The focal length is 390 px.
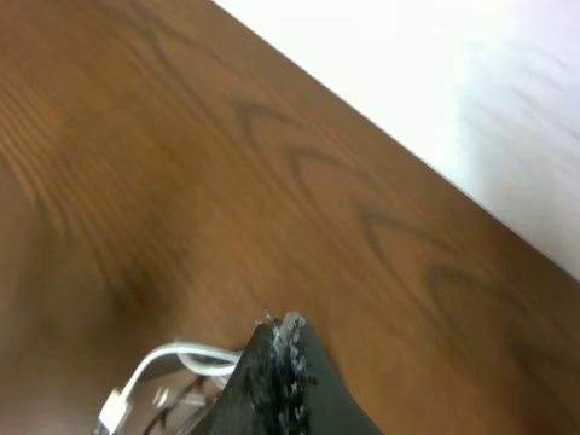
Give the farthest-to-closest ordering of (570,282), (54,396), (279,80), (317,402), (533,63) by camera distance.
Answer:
(279,80) → (570,282) → (54,396) → (533,63) → (317,402)

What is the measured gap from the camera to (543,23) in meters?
0.283

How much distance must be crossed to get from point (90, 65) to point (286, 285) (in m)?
0.383

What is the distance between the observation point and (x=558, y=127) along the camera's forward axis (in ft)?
1.063

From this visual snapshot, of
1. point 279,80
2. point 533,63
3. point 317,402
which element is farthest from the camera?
point 279,80

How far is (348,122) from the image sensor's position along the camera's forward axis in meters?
0.482

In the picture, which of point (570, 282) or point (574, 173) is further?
point (570, 282)

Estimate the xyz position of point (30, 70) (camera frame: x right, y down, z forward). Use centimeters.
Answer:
(-33.4, -18.9, 48.9)

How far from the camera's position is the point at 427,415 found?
35.4cm

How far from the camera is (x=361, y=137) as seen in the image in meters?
0.473

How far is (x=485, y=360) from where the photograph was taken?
37.6 centimetres

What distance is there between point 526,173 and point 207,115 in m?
0.349

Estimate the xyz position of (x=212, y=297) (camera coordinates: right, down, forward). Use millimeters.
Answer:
(-77, 79, 385)

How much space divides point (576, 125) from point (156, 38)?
48.8cm

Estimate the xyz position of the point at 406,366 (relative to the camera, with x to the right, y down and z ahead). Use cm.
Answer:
(10.9, 13.9, 37.0)

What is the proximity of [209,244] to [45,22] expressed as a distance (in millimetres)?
410

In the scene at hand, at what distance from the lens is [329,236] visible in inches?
16.49

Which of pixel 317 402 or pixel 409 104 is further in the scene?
pixel 409 104

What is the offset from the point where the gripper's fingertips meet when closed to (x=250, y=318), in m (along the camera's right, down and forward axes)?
(-0.035, 0.063, 0.284)

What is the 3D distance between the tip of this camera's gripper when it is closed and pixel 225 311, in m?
0.297

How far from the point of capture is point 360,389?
1.179 ft

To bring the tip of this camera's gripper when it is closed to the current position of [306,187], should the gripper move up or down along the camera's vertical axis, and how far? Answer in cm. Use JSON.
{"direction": "up", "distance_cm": 6.8}

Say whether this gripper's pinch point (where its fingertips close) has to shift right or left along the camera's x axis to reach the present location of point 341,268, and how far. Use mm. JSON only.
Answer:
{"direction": "right", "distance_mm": 56}

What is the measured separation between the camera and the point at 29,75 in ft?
1.592

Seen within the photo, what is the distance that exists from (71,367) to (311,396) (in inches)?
14.43

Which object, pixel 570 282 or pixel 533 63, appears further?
pixel 570 282

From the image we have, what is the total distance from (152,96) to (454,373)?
45.5 centimetres
